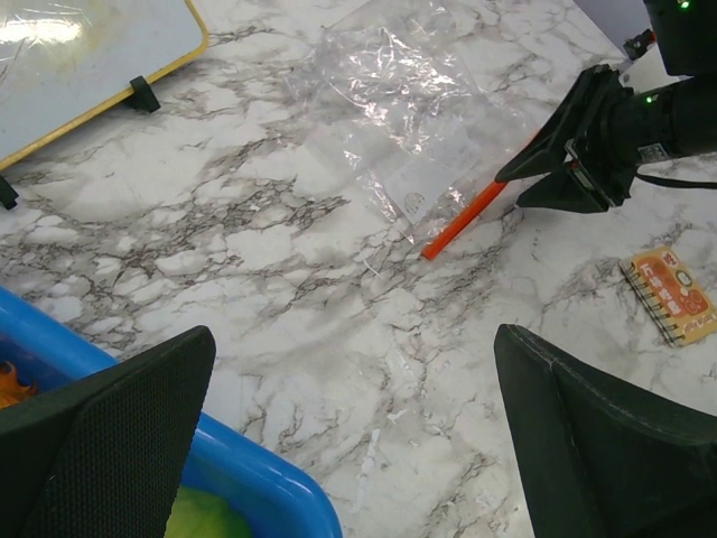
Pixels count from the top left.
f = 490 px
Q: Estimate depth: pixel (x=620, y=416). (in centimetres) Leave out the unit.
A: 7.6
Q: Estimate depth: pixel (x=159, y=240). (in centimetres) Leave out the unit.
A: 41.4
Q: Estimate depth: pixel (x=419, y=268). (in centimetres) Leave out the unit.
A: 45.9
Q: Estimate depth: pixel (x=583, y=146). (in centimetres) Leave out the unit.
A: 38.3
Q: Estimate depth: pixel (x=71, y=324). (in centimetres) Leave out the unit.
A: 36.6
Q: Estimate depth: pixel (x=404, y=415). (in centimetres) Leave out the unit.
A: 38.8
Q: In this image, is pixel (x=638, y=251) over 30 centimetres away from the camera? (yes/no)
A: Yes.
